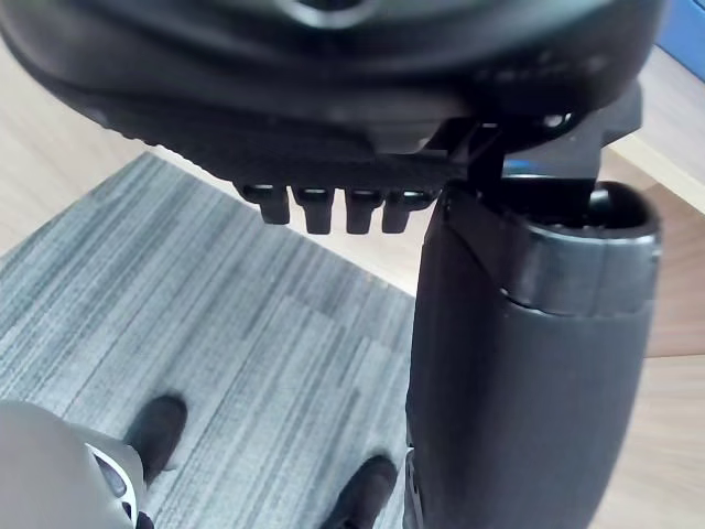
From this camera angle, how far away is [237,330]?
0.555 m

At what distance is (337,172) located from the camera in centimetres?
9.0

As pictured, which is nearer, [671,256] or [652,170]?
[652,170]

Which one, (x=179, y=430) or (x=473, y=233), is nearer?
(x=473, y=233)

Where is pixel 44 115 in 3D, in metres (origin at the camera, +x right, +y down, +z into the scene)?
(-0.371, -0.192, 0.375)

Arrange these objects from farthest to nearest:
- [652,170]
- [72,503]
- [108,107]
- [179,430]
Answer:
[179,430] > [652,170] > [72,503] > [108,107]

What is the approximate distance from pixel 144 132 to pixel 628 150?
1.058 feet

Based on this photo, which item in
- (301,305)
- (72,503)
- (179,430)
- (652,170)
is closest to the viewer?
(72,503)

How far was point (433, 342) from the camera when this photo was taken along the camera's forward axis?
0.061 meters

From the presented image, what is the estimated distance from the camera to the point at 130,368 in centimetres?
50.1

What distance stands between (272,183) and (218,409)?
0.518 metres

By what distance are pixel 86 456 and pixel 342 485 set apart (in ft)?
1.459

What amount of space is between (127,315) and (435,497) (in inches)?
23.43

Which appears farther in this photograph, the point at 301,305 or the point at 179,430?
the point at 301,305

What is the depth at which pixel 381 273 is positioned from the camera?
0.637 m

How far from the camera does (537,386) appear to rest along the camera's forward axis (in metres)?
0.043

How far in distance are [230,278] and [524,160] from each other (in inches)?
23.09

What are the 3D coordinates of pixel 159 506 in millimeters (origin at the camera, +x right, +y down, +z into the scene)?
(-292, 320, 466)

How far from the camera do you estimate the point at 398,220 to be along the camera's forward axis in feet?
0.486

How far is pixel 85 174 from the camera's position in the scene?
476 millimetres

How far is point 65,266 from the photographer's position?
0.512 meters

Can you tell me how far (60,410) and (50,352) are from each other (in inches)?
3.38

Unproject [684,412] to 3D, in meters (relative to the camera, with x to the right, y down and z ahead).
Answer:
(0.403, 0.165, 0.406)
